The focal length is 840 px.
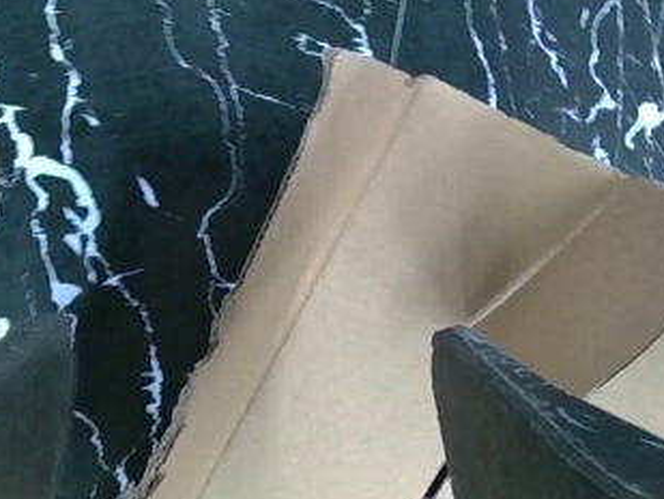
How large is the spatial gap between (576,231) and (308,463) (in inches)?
4.09

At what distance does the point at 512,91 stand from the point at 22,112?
165mm

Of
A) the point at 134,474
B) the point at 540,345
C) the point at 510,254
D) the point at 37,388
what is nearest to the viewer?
the point at 37,388

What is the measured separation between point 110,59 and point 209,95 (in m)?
0.032

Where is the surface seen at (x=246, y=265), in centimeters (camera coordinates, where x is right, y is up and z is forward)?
(-2.7, -0.5, 26.2)

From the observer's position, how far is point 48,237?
9.59 inches

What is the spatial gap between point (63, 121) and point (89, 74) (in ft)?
0.055

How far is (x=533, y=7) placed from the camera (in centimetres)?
30.2

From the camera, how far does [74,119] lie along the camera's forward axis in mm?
248

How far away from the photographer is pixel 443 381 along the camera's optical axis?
14.4 centimetres

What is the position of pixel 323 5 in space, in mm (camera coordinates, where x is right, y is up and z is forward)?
(-3, 81, 276)

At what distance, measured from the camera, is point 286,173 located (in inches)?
10.54

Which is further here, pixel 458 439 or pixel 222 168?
pixel 222 168

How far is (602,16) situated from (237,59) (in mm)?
138

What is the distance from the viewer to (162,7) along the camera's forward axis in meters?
0.259

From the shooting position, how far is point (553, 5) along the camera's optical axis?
0.304m

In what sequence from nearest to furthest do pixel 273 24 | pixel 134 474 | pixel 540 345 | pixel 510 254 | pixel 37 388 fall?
1. pixel 37 388
2. pixel 540 345
3. pixel 510 254
4. pixel 134 474
5. pixel 273 24

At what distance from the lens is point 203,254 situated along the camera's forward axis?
0.258m

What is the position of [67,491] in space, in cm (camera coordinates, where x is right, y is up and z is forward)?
(-7.8, -7.1, 24.1)

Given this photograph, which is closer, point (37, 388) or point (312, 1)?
point (37, 388)

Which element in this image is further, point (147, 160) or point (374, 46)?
point (374, 46)

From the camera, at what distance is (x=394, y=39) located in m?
0.283

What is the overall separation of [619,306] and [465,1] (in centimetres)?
14.7
